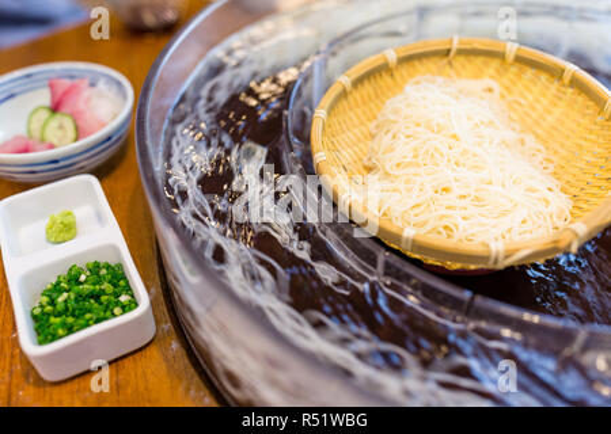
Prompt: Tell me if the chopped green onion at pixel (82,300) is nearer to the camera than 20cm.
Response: no

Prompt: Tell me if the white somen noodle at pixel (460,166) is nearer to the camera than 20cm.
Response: no

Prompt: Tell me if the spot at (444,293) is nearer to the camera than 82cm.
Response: yes

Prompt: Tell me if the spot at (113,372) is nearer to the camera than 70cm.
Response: yes

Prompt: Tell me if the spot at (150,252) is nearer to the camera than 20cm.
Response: no

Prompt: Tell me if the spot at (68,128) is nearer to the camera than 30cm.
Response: no

